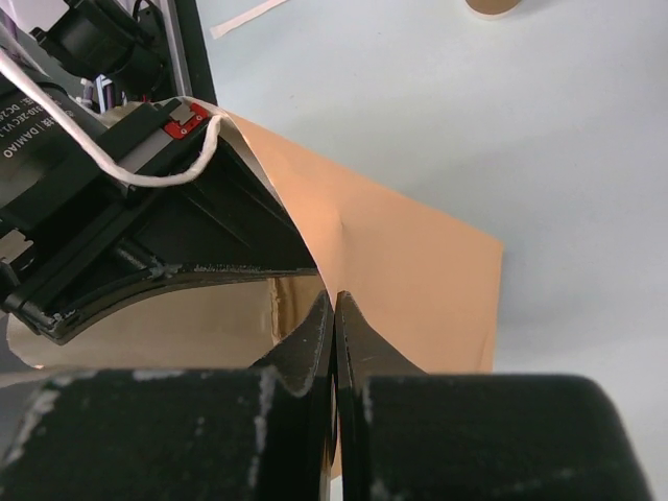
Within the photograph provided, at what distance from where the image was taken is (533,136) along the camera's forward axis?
419mm

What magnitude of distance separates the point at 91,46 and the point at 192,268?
397 millimetres

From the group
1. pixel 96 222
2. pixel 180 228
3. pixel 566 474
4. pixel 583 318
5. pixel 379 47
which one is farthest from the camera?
pixel 379 47

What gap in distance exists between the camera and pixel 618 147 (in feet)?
1.307

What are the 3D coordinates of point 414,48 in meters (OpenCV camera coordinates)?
(0.087, -0.233, 0.461)

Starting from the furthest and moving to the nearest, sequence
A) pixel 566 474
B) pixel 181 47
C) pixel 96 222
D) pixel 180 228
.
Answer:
1. pixel 181 47
2. pixel 180 228
3. pixel 96 222
4. pixel 566 474

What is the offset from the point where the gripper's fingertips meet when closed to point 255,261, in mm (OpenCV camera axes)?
(-37, -13, 35)

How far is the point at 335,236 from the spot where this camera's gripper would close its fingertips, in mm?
25

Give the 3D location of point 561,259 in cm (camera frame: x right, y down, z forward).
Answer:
(21.8, 0.6, 39.8)

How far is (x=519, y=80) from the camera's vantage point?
16.89 inches

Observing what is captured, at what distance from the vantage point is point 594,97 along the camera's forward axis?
0.409m

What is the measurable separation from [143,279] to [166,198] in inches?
1.35

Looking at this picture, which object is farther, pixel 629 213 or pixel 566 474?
pixel 629 213

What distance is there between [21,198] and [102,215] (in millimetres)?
25

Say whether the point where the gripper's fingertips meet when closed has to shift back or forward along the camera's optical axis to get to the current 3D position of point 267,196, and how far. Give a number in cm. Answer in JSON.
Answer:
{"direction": "forward", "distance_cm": 4.7}

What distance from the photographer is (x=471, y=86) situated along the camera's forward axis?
1.445ft

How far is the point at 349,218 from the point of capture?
0.567 ft

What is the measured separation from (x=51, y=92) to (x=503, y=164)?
39.0 centimetres

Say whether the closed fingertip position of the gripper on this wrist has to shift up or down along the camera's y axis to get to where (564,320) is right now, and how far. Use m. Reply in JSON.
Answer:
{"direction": "down", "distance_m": 0.048}

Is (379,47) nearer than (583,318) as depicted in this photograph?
No

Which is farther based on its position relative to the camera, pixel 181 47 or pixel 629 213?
pixel 181 47

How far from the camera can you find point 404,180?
0.446 meters

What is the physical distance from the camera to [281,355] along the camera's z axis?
0.287ft

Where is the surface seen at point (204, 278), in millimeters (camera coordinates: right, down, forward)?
(-59, 11, 179)

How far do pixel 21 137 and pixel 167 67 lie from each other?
45.3 cm

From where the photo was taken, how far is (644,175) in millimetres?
390

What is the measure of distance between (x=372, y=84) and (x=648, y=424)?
43.7 centimetres
